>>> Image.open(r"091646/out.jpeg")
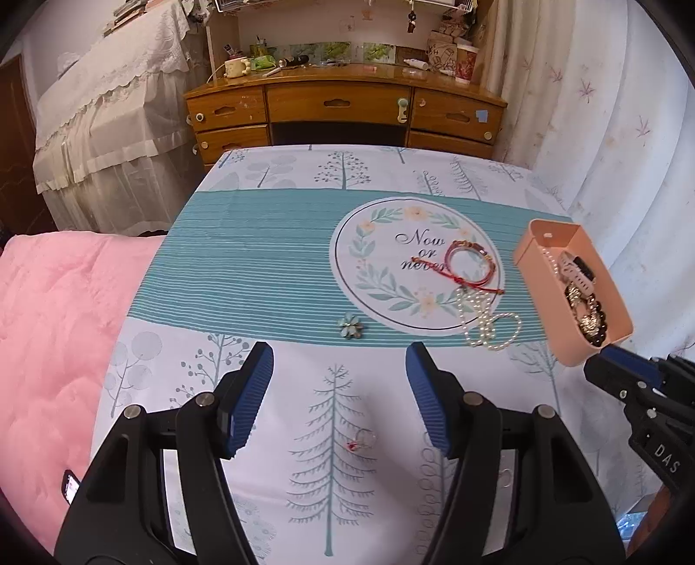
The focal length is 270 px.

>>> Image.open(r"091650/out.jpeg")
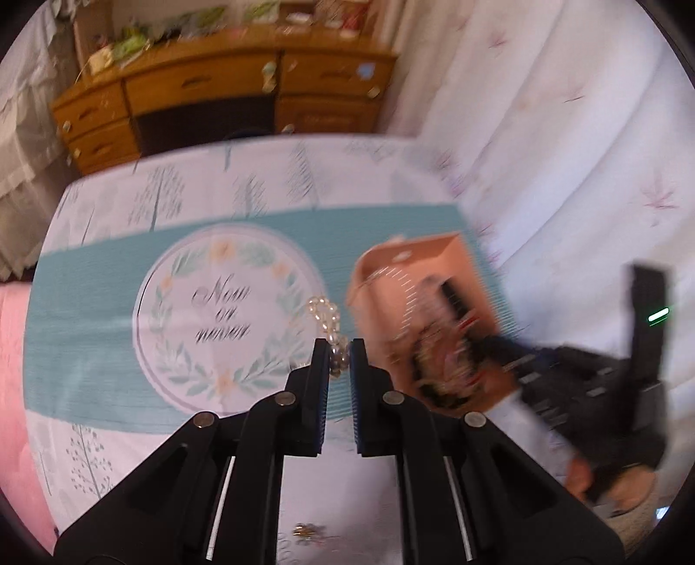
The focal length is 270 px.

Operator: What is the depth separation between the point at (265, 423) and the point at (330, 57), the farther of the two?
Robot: That's about 519 mm.
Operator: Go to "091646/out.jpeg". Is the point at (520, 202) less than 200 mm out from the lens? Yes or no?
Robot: No.
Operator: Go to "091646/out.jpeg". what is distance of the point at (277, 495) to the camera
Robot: Somewhere near 142 mm.
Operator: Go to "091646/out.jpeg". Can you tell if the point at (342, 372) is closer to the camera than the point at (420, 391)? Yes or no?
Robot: No.
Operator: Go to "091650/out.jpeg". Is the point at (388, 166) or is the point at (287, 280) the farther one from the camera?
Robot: I think the point at (388, 166).
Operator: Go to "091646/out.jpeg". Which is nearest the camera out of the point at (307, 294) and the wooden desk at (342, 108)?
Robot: The point at (307, 294) sits closer.
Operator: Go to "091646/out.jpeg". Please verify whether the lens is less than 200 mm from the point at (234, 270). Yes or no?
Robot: No.
